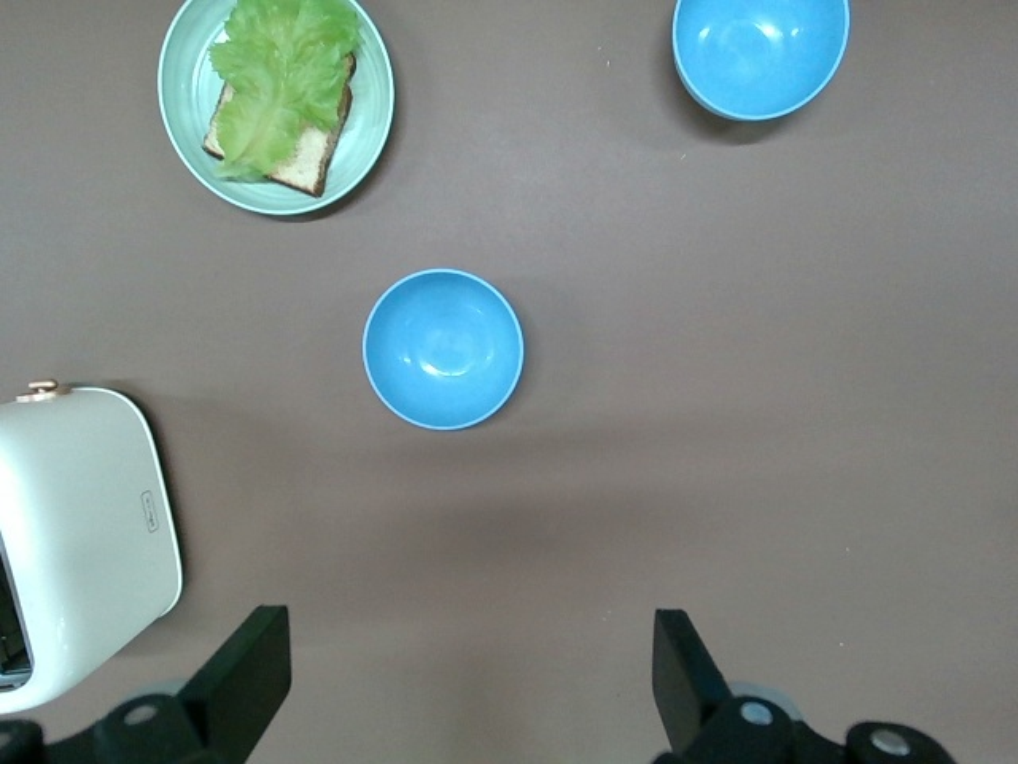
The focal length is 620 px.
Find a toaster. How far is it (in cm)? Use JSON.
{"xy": [89, 572], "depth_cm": 47.1}
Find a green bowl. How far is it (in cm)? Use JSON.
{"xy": [188, 80], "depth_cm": 52.2}
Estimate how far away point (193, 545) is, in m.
0.60
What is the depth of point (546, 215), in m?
0.54
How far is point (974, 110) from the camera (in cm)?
51.3
